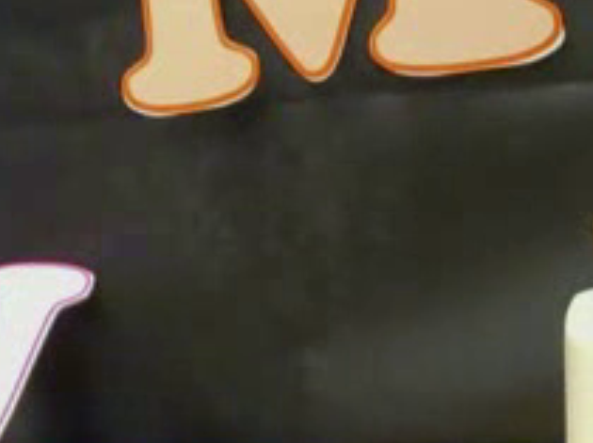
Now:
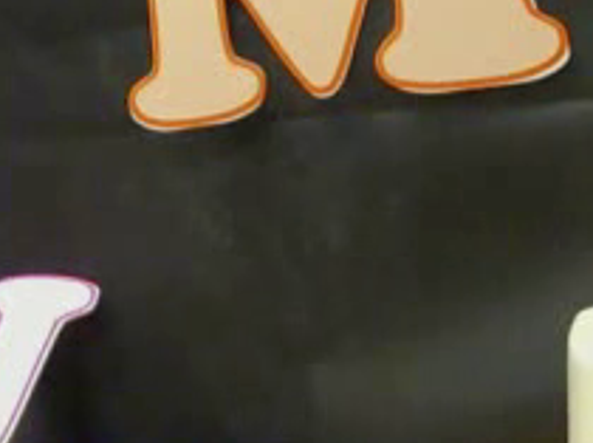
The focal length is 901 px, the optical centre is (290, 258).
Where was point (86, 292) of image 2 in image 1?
[80, 279]
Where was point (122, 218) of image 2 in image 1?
[117, 205]
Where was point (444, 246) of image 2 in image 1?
[440, 231]
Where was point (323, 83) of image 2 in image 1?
[316, 66]
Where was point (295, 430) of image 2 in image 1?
[291, 416]
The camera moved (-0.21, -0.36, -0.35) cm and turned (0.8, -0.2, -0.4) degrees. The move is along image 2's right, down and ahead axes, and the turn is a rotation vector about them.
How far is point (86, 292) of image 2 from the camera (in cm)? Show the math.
Same point in image 1: (80, 279)
Lens distortion: small
Without the rotation = (80, 279) rotated by (-0.8, 0.2, 0.4) degrees = (83, 290)
Disparity in x = 83 - 86 = -3 px, too small to triangulate
Depth by eye ≈ 83.9 cm
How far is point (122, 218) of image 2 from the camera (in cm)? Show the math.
Same point in image 1: (117, 205)
Lens distortion: too large to triangulate
Depth by eye ≈ 82.6 cm
